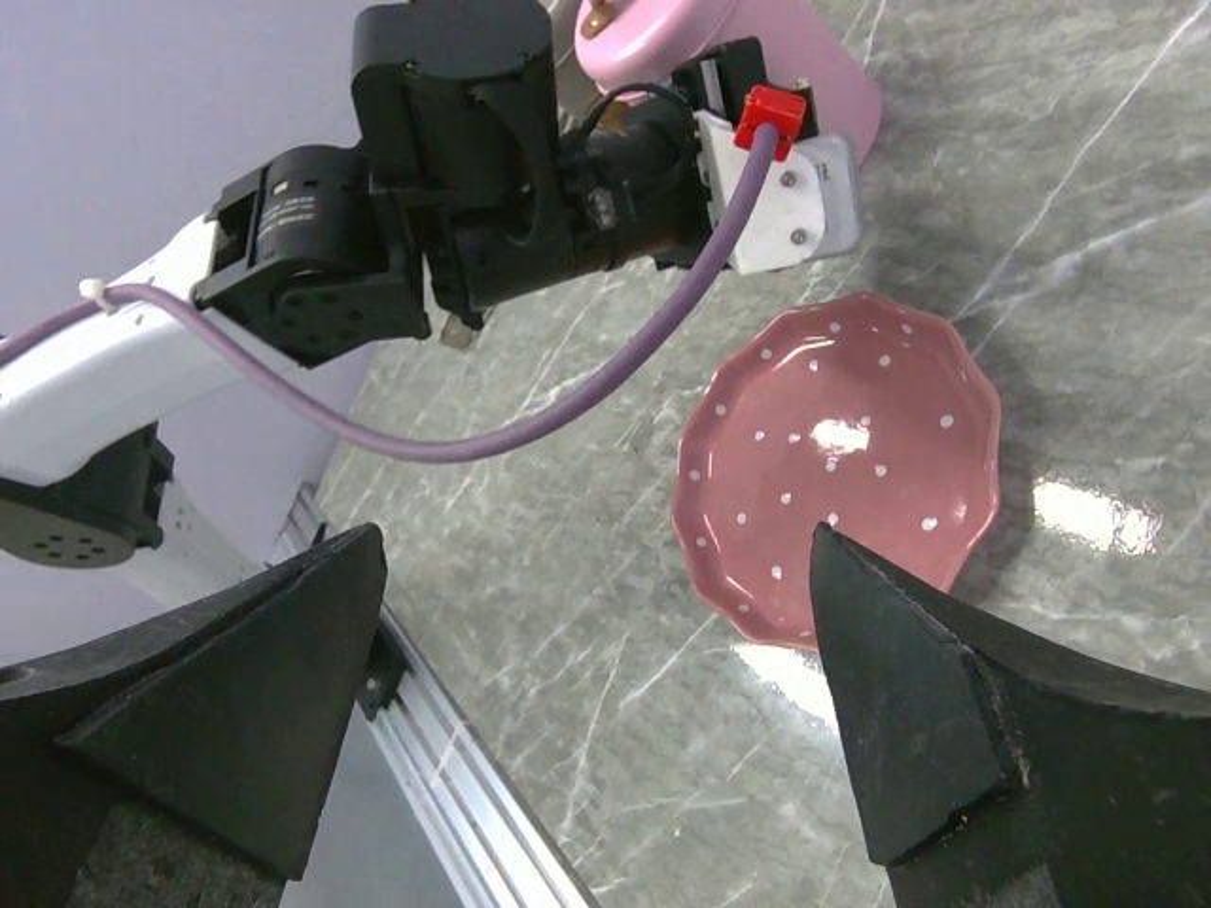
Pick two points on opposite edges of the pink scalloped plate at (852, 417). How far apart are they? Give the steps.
Actual size: about 19.4 cm
Edges: (679, 534), (995, 394)
Size in the image = sqrt((995 - 679)^2 + (534 - 394)^2) = 346 px
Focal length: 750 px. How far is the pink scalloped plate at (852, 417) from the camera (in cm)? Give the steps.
Depth = focal length * actual size / size in the image = 750 * 19.4 / 346 = 42.1 cm
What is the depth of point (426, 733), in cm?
62.7
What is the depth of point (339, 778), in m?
0.713
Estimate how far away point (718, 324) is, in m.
0.510
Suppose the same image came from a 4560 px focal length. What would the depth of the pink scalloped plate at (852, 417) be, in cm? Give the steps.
Depth = focal length * actual size / size in the image = 4560 * 19.4 / 346 = 255.7 cm
